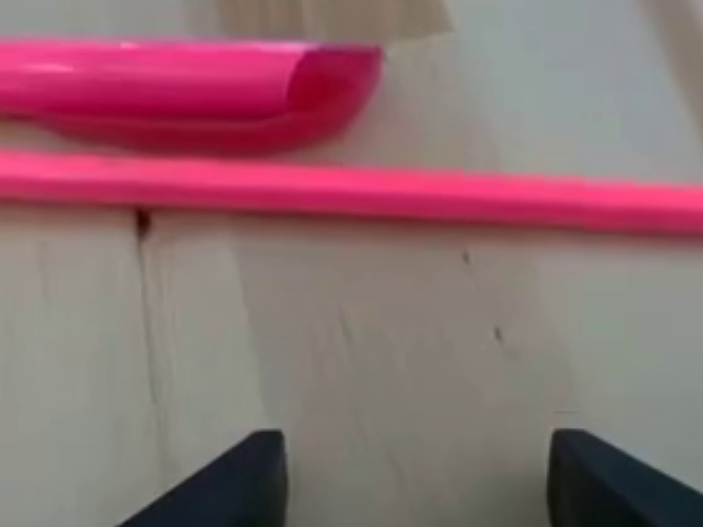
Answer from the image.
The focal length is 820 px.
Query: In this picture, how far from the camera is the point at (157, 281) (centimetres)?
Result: 11.5 cm
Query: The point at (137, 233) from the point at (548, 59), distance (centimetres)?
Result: 6.8 cm
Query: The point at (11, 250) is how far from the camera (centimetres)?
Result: 11.7 cm
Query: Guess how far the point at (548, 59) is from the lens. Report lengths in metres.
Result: 0.130 m
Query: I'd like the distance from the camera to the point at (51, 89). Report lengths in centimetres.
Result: 11.9 cm
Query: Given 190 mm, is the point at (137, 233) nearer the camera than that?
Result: yes
